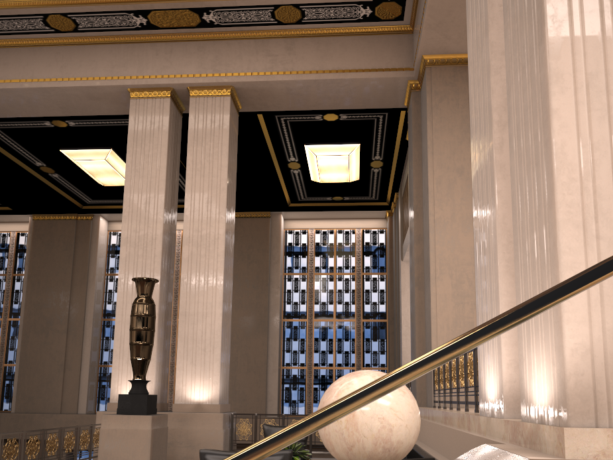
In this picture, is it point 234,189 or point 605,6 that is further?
point 234,189

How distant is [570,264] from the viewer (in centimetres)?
251

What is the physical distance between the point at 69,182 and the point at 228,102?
22.6 ft

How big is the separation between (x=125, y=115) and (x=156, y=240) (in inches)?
117

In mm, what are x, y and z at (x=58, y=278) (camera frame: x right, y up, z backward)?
(-7045, -1369, -16592)

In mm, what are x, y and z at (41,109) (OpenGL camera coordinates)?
(-4853, 2177, -11070)

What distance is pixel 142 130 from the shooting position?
33.2ft

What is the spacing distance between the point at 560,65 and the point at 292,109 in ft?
27.5

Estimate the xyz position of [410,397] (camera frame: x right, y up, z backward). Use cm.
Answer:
(49, -78, -267)

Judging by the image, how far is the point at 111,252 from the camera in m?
17.4

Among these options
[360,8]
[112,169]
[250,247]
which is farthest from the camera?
[250,247]

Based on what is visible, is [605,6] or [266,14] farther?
[266,14]

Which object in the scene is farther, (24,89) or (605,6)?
(24,89)

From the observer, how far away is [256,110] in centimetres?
1097

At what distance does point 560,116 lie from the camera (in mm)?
2702

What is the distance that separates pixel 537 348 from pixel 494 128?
1.62 metres

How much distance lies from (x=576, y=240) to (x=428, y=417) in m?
4.53

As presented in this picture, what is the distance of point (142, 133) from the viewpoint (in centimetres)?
1010

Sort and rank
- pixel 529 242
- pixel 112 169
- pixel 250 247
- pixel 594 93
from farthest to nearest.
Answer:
pixel 250 247 > pixel 112 169 > pixel 529 242 > pixel 594 93

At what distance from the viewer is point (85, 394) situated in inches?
617

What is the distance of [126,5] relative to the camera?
31.7ft

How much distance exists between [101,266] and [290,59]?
9.75m

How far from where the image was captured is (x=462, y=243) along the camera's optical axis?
8.40 metres
